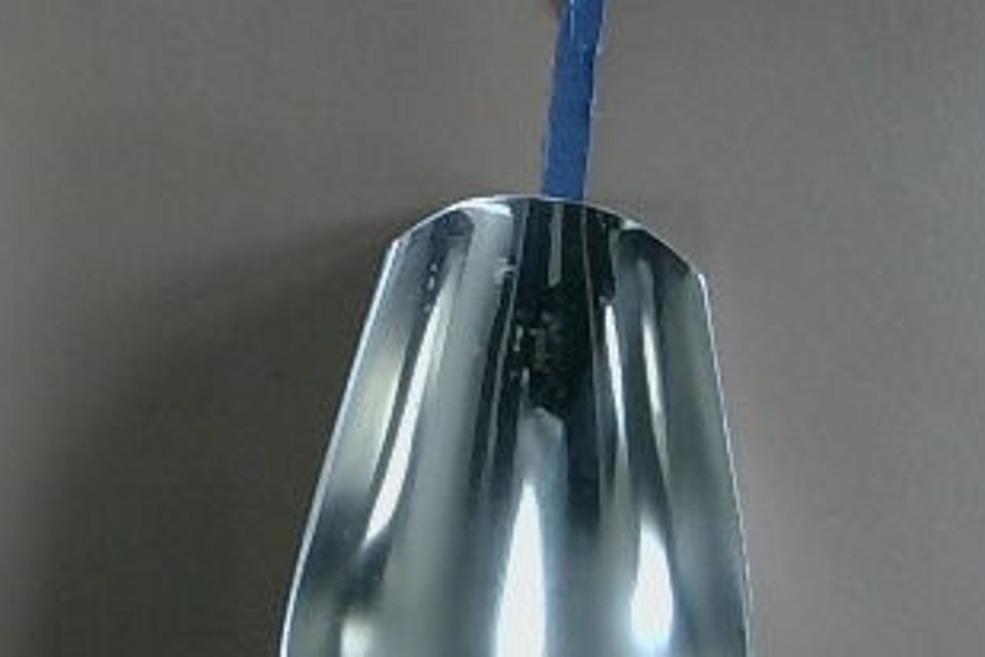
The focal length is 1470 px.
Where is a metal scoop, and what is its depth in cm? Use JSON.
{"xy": [518, 601], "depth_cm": 32.2}
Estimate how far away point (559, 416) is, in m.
0.33
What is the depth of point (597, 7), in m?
0.35
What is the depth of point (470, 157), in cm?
35.1
